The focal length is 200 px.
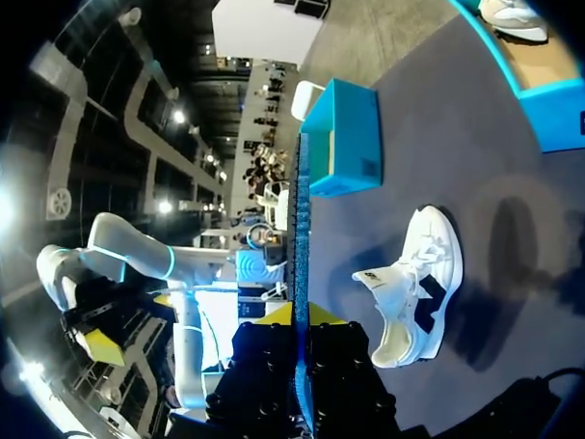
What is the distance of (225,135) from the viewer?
686.1cm

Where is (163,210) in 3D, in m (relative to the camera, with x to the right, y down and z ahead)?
(-4.175, -0.323, 5.607)

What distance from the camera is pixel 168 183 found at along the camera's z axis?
5.749 m

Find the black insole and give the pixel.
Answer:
[300,233]

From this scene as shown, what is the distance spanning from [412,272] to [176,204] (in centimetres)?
735.7

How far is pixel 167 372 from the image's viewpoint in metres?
4.224

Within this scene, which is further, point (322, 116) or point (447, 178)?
point (322, 116)

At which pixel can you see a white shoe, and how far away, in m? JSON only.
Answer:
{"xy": [413, 286], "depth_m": 0.248}

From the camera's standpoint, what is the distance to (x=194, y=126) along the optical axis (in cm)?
645.4

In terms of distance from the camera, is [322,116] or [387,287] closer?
[387,287]

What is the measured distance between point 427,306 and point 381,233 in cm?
25.9

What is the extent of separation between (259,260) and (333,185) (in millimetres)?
2921

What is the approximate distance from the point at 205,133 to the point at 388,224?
7923 millimetres

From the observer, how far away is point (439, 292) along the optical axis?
0.239m

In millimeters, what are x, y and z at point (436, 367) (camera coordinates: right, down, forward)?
(267, 274, 230)

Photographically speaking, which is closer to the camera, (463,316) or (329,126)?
(463,316)

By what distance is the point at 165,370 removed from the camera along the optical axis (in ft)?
13.863

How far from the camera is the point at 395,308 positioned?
242 mm

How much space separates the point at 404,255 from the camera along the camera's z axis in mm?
296
